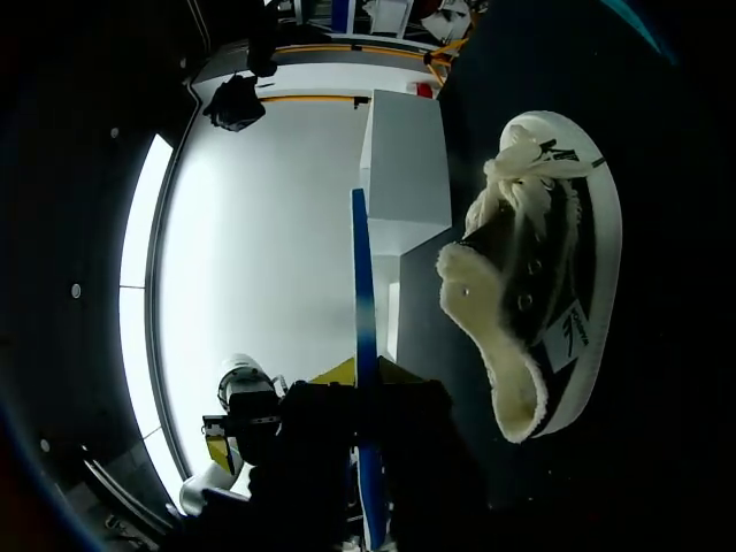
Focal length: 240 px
**Question:** When you look at this photo, can you tell me which of the two, pixel x=566, y=372 or pixel x=384, y=332, is positioned farther away from the camera that took it?
**Answer:** Pixel x=384, y=332

**Question:** Pixel x=190, y=175 and pixel x=424, y=308: which of them is farther from the lens?
**Answer:** Pixel x=190, y=175

**Question:** 0.8m: is pixel x=294, y=228 farther than that from the camera?
**Answer:** Yes

**Question:** Report the point-to-point distance between pixel x=198, y=274 and pixel x=190, y=175.
**Answer:** 0.90m

**Question:** Along the optical axis, what's the offset from pixel x=500, y=451 to pixel x=198, y=274?
**Answer:** 1.35m

**Question:** I need the actual distance from pixel x=566, y=372 to pixel x=500, y=451, not the on-screen one.
**Answer:** 0.17m

**Question:** How far apart are pixel x=424, y=308 and pixel x=384, y=332 in real space, point to point?
**Answer:** 1.17m

